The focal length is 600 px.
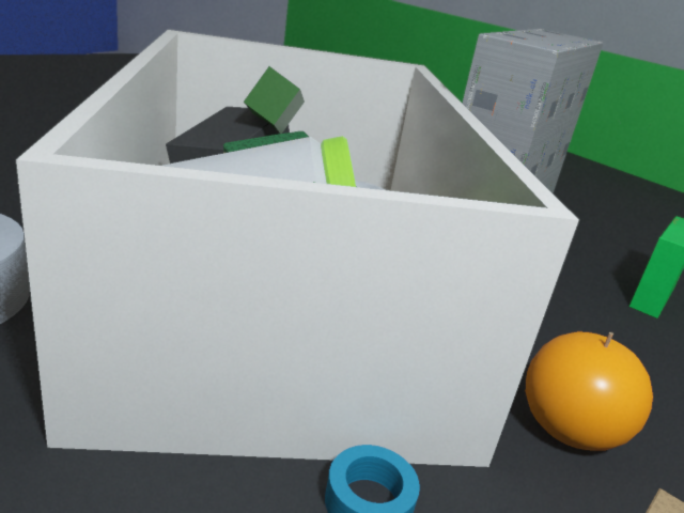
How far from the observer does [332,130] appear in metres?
0.642

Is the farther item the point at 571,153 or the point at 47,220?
the point at 571,153

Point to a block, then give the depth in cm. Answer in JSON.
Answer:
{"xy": [275, 99], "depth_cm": 50.4}

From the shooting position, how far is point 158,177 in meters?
0.268

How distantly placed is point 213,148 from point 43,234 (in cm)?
23.0

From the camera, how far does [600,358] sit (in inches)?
14.68

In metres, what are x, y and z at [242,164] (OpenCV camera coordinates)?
(-0.053, -0.049, 0.322)

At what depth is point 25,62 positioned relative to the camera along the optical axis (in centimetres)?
106.1

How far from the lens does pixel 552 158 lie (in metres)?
0.565

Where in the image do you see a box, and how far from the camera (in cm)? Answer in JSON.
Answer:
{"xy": [662, 270], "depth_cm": 56.0}

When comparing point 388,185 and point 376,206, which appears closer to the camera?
point 376,206

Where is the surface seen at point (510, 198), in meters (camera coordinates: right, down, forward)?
(0.098, -0.034, 0.352)

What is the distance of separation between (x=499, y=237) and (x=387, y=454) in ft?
0.465

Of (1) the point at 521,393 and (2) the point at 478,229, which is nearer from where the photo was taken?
(2) the point at 478,229

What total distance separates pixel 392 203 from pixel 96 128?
0.175m

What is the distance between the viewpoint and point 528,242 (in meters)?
0.299

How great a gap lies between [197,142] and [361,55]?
94.3 cm

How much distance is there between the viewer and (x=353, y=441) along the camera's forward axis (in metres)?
0.355

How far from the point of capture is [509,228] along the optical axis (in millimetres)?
295
